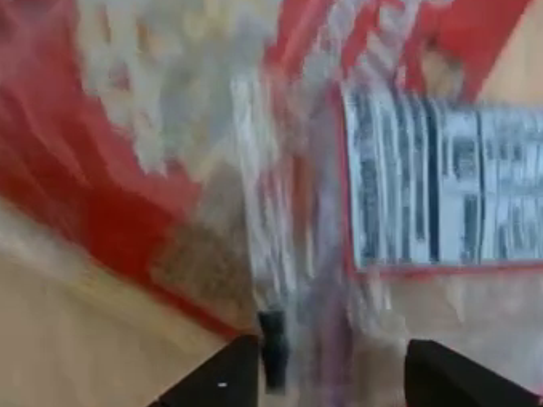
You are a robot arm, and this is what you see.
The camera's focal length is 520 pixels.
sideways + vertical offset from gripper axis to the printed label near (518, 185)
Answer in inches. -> right 1.7 in, up 1.3 in
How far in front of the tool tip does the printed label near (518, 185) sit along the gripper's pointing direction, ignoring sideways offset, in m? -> 0.019 m
